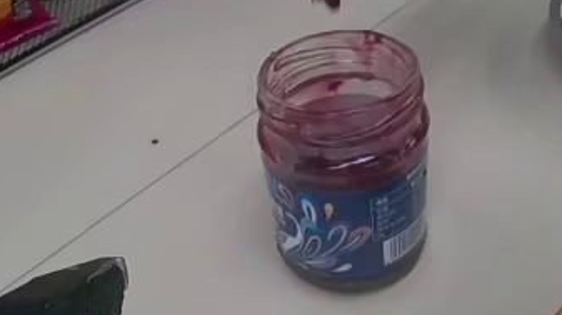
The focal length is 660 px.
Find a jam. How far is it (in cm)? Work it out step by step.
Position in the image: (341, 95)
Opposite edges: (343, 32), (343, 289)
Size in pixels = 289 - 32 = 257 px
Real size ≈ 9.2 cm
Distance = focal length × real size / size in pixels = 660 × 9.2 / 257 = 23.6 cm
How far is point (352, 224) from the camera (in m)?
0.225
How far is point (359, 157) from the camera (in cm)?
21.0
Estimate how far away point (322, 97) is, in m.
0.222
